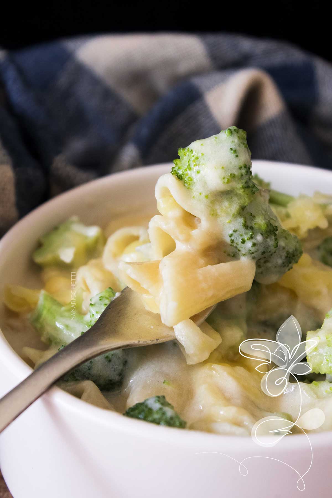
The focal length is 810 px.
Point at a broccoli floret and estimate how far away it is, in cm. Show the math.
Location: (237, 202)
Opposite edges: (197, 141), (282, 274)
Apparent size = sqrt((282 - 197)^2 + (274 - 141)^2) = 158 px
Actual size ≈ 4.5 cm
Depth = focal length * actual size / apparent size = 810 * 4.5 / 158 = 23.1 cm
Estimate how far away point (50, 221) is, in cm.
30.0
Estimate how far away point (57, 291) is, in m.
0.277
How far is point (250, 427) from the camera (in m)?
0.213
